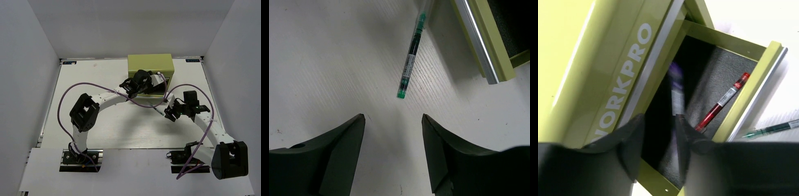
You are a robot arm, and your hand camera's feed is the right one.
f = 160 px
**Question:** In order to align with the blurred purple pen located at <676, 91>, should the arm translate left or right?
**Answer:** right

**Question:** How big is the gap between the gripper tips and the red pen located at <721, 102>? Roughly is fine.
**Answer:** about 12 centimetres

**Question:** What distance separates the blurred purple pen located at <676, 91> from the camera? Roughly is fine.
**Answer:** about 28 centimetres

